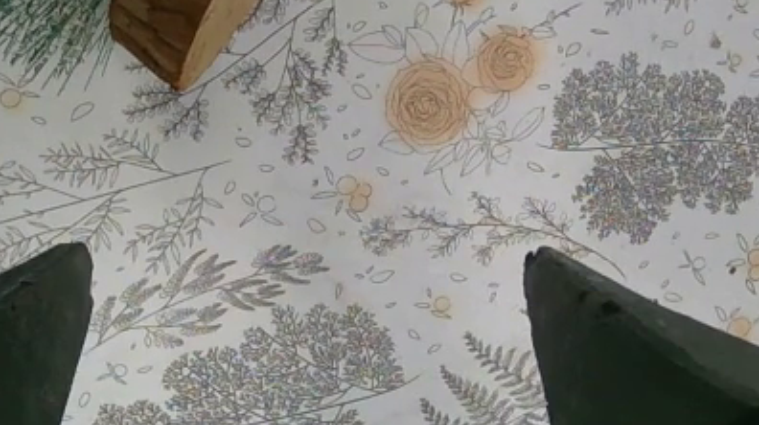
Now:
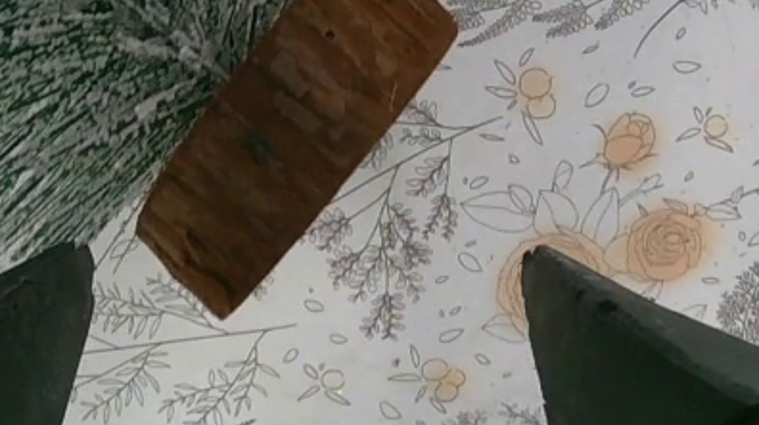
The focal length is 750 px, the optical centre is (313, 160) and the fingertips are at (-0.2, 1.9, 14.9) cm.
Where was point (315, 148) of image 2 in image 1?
out of view
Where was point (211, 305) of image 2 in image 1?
[172, 42]
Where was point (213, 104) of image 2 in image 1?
out of view
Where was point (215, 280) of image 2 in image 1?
[176, 14]
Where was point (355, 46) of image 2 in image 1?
out of view
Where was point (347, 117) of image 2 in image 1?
out of view
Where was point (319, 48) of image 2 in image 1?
out of view
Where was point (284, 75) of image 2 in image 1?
out of view
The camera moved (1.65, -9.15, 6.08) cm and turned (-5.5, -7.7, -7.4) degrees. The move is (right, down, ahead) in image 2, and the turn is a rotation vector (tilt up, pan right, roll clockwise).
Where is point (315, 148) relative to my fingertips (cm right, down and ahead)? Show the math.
Match in image 1: out of view, so can't triangulate
Estimated depth ≈ 14.3 cm
Right of the camera = (x − centre x) × depth / focal length = (315 − 313) × 14.3 / 750 = 0.0 cm
Down from the camera = (y − centre y) × depth / focal length = (148 − 160) × 14.3 / 750 = -0.2 cm
Offset = (right, down, depth) − fingertips = (0.0, -0.2, 14.3) − (-0.2, 1.9, 14.9) = (0.2, -2.1, -0.6) cm
If I closed now, would that point be between the fingertips? no
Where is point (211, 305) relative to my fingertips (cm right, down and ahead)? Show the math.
Match in image 1: (172, 42)
Lens distortion: small
Without the rotation = (172, 42) rotated by (5.5, 7.7, 7.4) degrees = (293, -42)
Parallax in y = -42 − 305 = -347 px
Pixels from centre = -42 − 160 = -202 px
Depth = (focal length × move down − pixels from centre × move ahead) / parallax = (750 × (-9.15) − (-202) × 6.08) / (-347) = (-6862.5 − (-1228.16)) / (-347) = -5634.34 / (-347) = 16.2 cm
Right of the camera = (x − centre x) × depth / focal length = (211 − 313) × 16.2 / 750 = -2.2 cm
Down from the camera = (y − centre y) × depth / focal length = (305 − 160) × 16.2 / 750 = 3.1 cm
Offset = (right, down, depth) − fingertips = (-2.2, 3.1, 16.2) − (-0.2, 1.9, 14.9) = (-2.0, 1.2, 1.3) cm
If I closed now, would that point be between the fingertips? maybe
